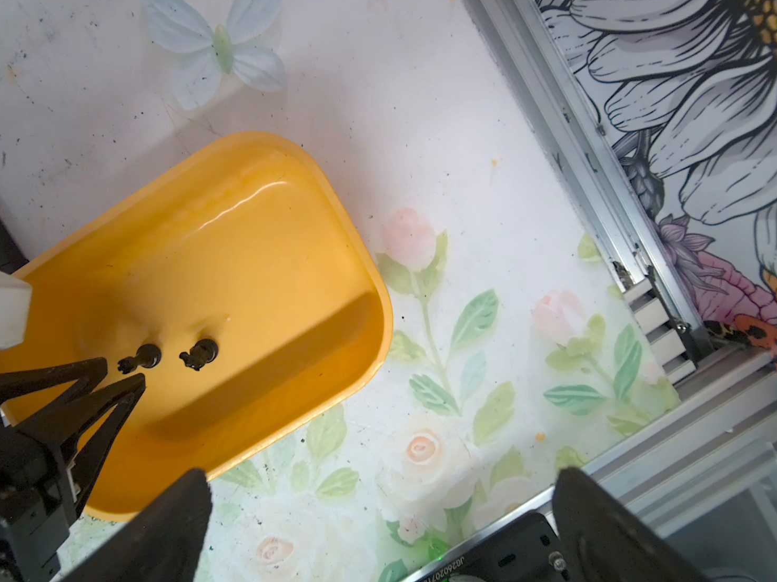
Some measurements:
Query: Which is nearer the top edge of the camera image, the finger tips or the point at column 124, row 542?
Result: The finger tips are closer to the top edge than the point at column 124, row 542.
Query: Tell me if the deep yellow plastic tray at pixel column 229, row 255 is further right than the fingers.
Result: No.
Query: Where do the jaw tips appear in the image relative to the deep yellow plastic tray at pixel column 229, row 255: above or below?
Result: The jaw tips appear below the deep yellow plastic tray at pixel column 229, row 255 in the image.
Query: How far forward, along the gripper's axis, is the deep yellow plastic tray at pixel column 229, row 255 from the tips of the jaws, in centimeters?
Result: Estimated 19.4cm.
